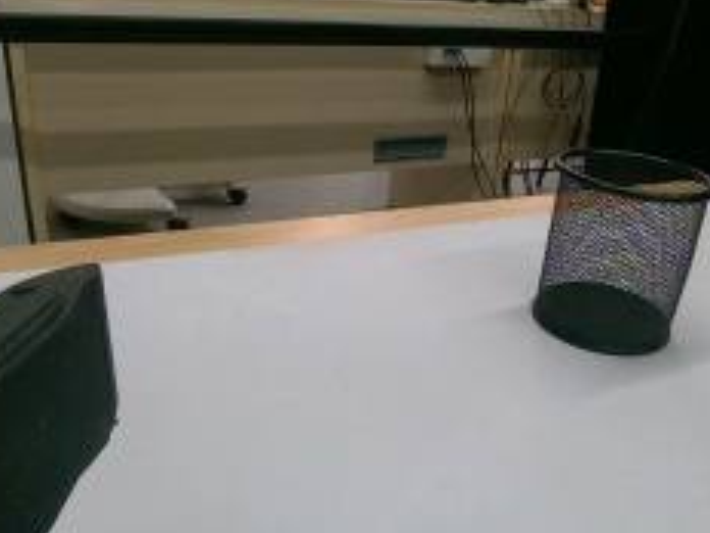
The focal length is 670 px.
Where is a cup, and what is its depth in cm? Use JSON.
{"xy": [635, 197], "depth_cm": 33.9}
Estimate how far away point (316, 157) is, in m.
1.642
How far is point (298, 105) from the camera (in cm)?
156.4
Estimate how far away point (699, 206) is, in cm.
35.4
